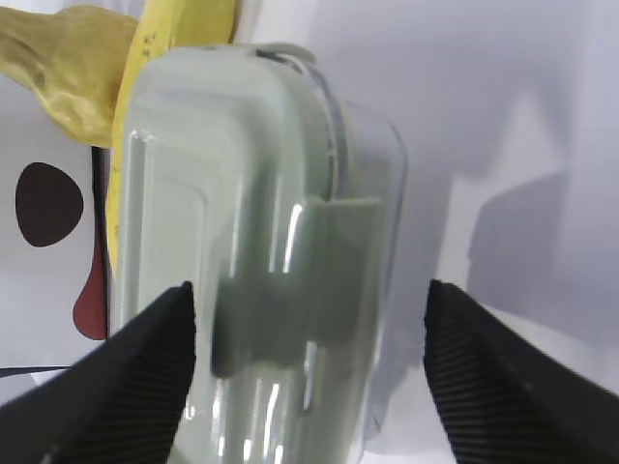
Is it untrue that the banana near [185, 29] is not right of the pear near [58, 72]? yes
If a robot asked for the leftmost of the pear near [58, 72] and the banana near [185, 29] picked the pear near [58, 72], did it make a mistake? no
